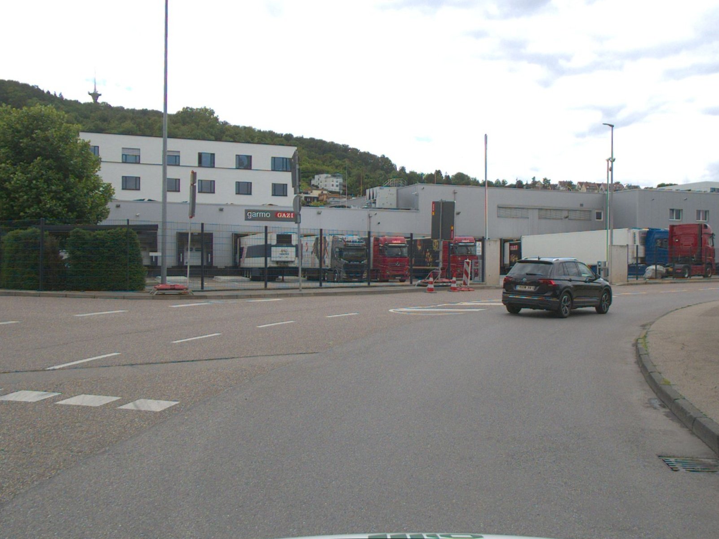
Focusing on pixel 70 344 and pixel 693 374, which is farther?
pixel 70 344

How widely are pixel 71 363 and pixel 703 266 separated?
167 ft

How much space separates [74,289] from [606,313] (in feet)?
52.8

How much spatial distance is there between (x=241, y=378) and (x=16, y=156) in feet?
112

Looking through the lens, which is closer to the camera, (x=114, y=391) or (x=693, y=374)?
(x=114, y=391)

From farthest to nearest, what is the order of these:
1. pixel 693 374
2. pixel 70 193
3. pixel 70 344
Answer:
1. pixel 70 193
2. pixel 70 344
3. pixel 693 374

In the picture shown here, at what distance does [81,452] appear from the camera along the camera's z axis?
5.70 meters

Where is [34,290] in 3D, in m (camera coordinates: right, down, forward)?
(-9.91, 0.60, 22.54)

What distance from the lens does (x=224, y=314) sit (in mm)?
17432

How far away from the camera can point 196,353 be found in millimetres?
11150

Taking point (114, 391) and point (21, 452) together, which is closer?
point (21, 452)

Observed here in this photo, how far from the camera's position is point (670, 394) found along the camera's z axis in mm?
8471

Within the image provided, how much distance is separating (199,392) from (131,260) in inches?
599

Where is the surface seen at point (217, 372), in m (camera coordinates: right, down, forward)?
(-1.84, 1.28, 9.55)

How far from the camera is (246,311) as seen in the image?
712 inches

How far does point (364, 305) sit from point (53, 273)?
30.9 feet

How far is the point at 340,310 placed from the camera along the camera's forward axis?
1987 centimetres

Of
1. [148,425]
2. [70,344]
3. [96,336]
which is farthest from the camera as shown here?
[96,336]

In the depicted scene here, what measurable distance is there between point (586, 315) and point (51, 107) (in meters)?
30.0

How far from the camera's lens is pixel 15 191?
3634cm

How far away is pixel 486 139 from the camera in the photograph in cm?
3473

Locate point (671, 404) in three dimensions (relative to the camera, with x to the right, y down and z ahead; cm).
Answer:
(364, 151, 835)

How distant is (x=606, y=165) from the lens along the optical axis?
43.1 meters
